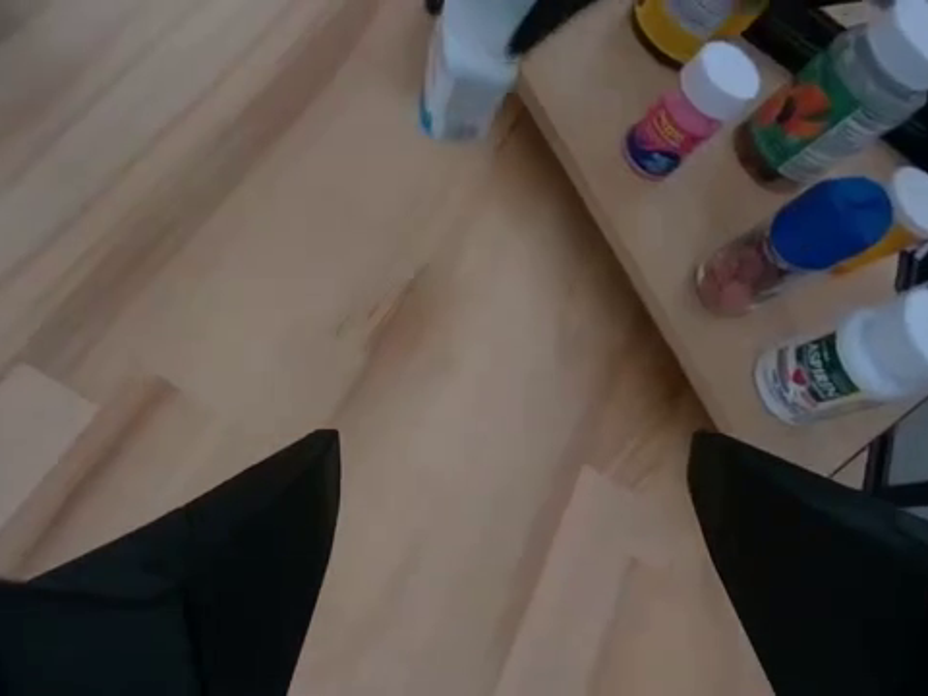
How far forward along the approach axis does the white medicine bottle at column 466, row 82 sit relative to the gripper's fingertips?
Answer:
Approx. 22.4 cm.
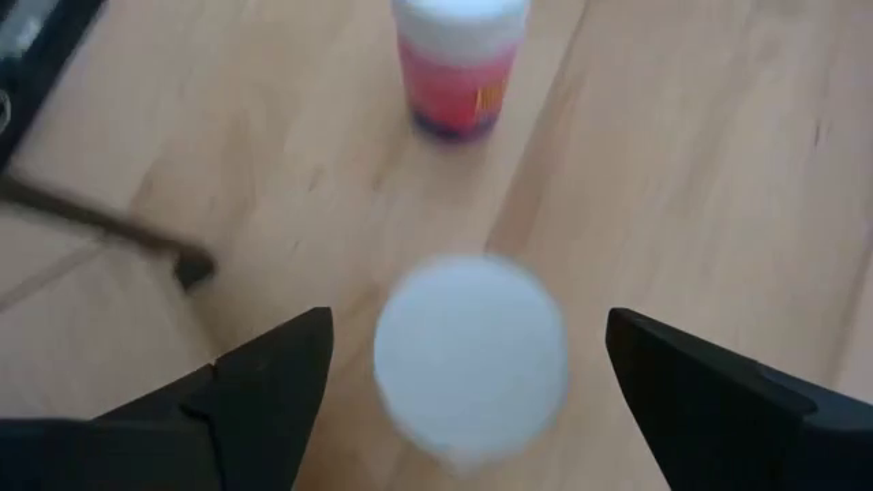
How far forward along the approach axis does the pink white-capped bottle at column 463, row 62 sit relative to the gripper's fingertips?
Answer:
Approx. 3.9 cm.
